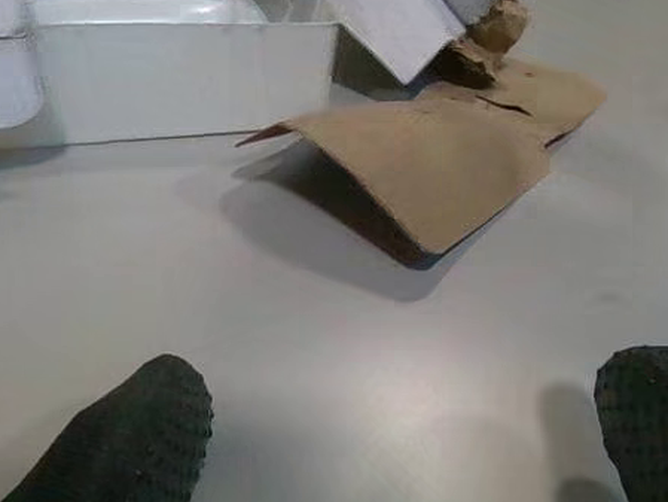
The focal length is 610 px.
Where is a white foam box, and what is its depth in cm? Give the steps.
Location: (156, 58)
Endpoints: (39, 64), (332, 64)
Size in the image = 332 - 39 = 293 px
True size ≈ 7.8 cm
Distance from the camera = focal length * true size / size in the image = 610 * 7.8 / 293 = 16.2 cm
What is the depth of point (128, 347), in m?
0.116
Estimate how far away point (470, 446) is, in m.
0.108
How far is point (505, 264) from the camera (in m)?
0.147
